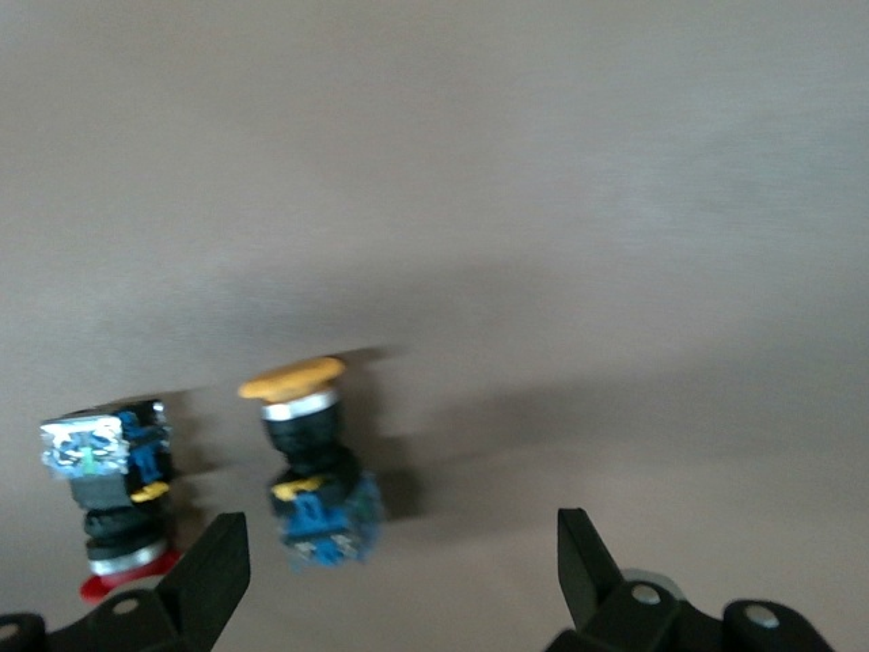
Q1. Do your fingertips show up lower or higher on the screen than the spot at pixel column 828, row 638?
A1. The fingertips are higher in the picture.

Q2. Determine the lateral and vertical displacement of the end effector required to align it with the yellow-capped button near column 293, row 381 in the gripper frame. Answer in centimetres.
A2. It's 4.2 cm left and 3.6 cm up.

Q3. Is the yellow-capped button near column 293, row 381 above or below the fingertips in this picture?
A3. In the picture, the yellow-capped button near column 293, row 381 is above the fingertips.

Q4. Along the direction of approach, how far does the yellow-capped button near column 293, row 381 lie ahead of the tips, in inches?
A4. Estimated 1.4 in.

